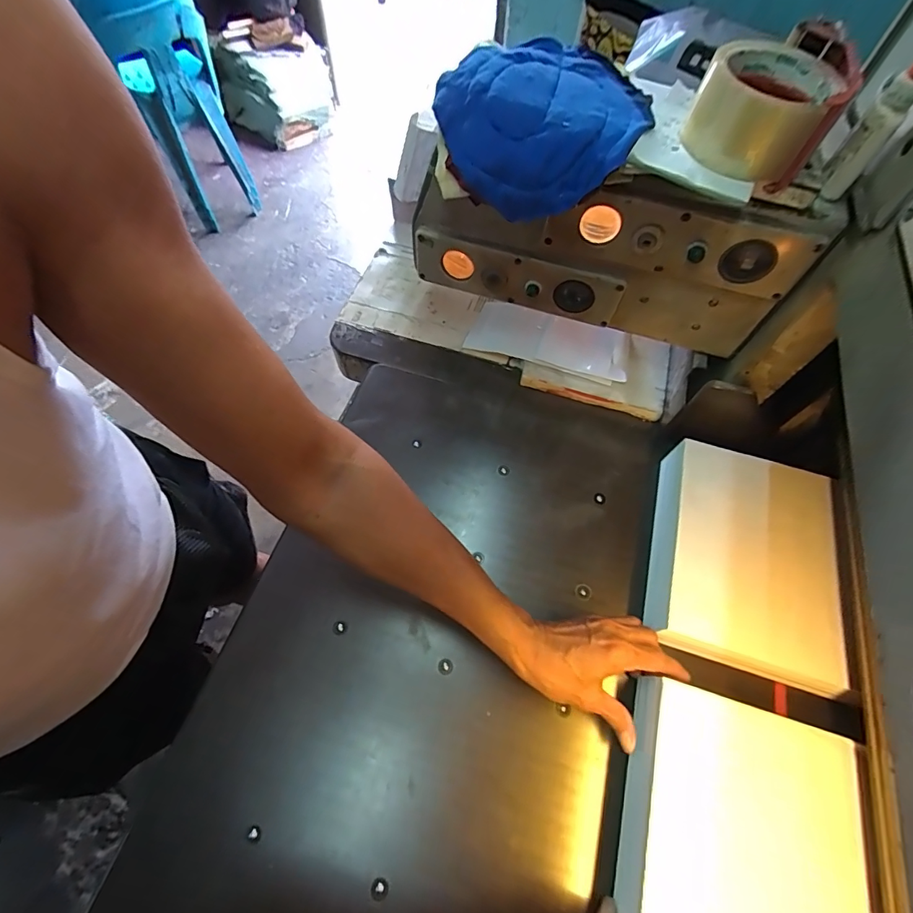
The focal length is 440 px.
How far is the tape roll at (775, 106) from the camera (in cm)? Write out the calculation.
Edge pixels: (794, 47), (734, 179)
True size: about 10.9 cm
Size in the image = sqrt((794 - 734)^2 + (179 - 47)^2) = 145 px
Distance from the camera = focal length * true size / size in the image = 440 * 10.9 / 145 = 33.1 cm
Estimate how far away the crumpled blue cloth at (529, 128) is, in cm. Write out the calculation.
Edge pixels: (435, 117), (654, 118)
True size: about 18.8 cm
Size in the image = sqrt((654 - 435)^2 + (118 - 117)^2) = 219 px
Distance from the camera = focal length * true size / size in the image = 440 * 18.8 / 219 = 37.8 cm
